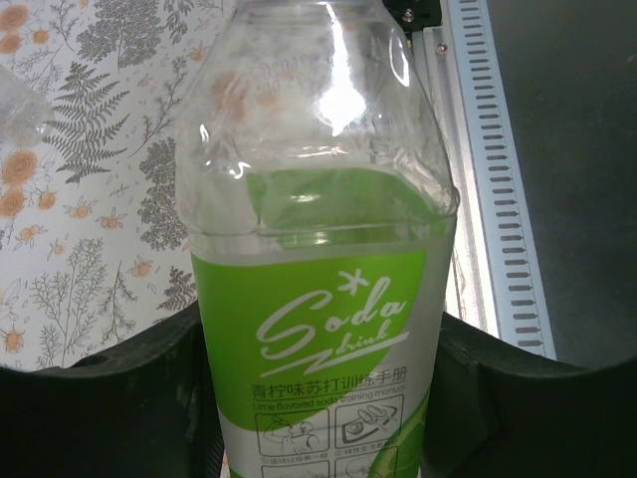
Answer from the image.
<question>Are the camera and the green-label bottle seen at (314, 299) separated by more than 40 millimeters? (yes/no)</question>
<answer>Yes</answer>
<question>Are the camera and pixel (146, 344) separated by more than 36 millimeters? (yes/no)</question>
<answer>Yes</answer>
<question>Are the camera and pixel (564, 233) separated by more than 730 millimeters? (yes/no)</question>
<answer>No</answer>
<question>Are the camera and pixel (282, 250) separated by more than 30 millimeters? (yes/no)</question>
<answer>Yes</answer>
<question>Are the camera and pixel (500, 355) separated by more than 180 millimeters? (yes/no)</question>
<answer>No</answer>
<question>Are the camera and pixel (43, 44) separated by more than 360 millimeters? (yes/no)</question>
<answer>Yes</answer>
<question>Where along the depth axis is pixel (433, 343), counting from the camera, in mm? Reply in plain English.</question>
<answer>Seen from the camera, pixel (433, 343) lies at a depth of 86 millimeters.</answer>
<question>I want to know how far pixel (448, 62) is from the camera. Report lengths in mm. Reply in plain English.</question>
<answer>Seen from the camera, pixel (448, 62) lies at a depth of 395 millimeters.</answer>
